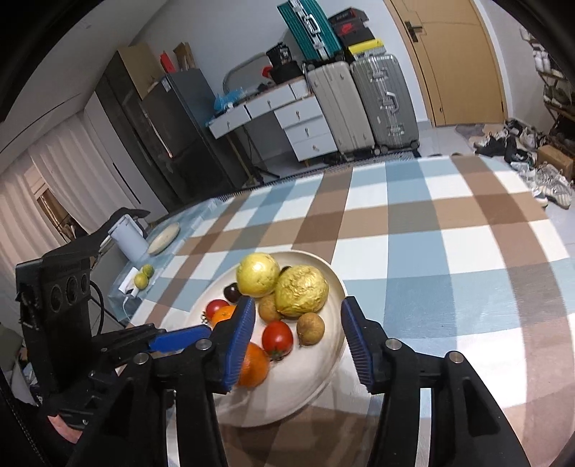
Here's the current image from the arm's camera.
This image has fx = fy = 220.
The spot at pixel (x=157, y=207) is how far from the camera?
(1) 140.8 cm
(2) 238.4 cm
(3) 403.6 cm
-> 2
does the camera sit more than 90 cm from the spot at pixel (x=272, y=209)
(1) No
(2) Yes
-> 1
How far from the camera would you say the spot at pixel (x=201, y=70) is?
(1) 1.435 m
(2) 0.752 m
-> 1
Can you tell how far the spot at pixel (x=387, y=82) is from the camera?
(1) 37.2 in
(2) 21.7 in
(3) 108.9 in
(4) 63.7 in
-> 1
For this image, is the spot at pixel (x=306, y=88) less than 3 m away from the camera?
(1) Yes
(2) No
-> 1
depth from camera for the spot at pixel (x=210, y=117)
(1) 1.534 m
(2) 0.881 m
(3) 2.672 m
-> 1
